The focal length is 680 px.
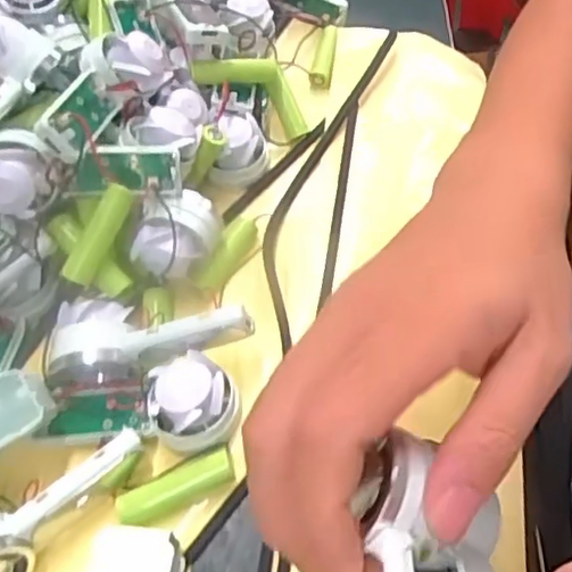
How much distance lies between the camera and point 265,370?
1.156ft

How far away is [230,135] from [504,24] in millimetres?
1152

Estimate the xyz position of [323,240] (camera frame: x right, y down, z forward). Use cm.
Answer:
(2.2, -2.7, 38.9)

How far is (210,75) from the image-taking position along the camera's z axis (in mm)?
395

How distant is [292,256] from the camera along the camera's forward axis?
0.384 m

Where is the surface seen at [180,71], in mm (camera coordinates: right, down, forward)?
(-62, -128, 405)

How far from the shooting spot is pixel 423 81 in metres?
0.441

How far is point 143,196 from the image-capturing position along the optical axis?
353 mm

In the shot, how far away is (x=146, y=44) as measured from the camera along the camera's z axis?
1.174ft

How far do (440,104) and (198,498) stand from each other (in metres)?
0.282

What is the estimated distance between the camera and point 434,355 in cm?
19.4

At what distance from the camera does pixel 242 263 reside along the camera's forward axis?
0.378 m

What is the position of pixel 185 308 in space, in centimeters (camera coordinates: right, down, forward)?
(-5.1, 1.1, 37.6)

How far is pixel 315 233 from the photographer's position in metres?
0.392

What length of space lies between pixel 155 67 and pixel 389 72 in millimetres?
160

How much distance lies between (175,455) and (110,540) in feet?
0.149
